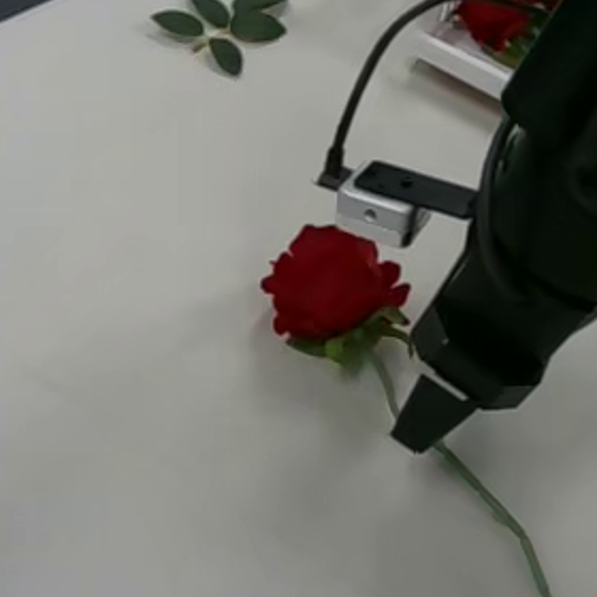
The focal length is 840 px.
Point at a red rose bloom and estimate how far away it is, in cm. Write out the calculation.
Position in the image: (318, 284)
Endpoints: (275, 305), (378, 254)
Size in the image = sqrt((378 - 275)^2 + (305 - 254)^2) = 115 px
Real size: about 6.9 cm
Distance = focal length * real size / size in the image = 840 * 6.9 / 115 = 50.4 cm
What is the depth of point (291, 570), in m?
0.415
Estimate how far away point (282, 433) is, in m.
0.468
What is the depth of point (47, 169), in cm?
56.2
